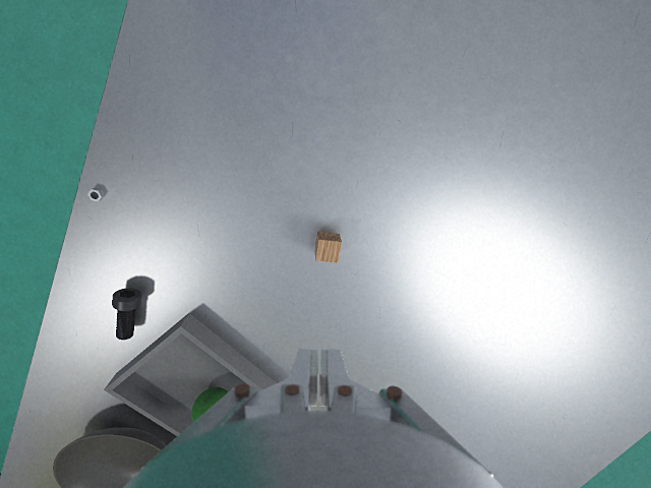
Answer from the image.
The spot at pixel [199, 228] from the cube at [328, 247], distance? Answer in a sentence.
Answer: The vector from the spot at pixel [199, 228] to the cube at [328, 247] has a length of 15.6 cm.
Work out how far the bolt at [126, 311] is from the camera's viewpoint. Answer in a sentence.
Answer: From the viewpoint of this photo, the bolt at [126, 311] is 38.2 cm away.
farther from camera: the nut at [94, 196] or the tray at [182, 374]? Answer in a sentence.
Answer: In this photo, of the nut at [94, 196] and the tray at [182, 374], the more distant one is the tray.
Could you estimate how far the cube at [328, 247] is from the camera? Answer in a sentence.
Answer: Seen from the camera, the cube at [328, 247] lies at a depth of 36.1 cm.
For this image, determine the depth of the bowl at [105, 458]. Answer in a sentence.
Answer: The bowl at [105, 458] is at a depth of 50.1 cm.
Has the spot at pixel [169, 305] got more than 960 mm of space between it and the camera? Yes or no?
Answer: No.
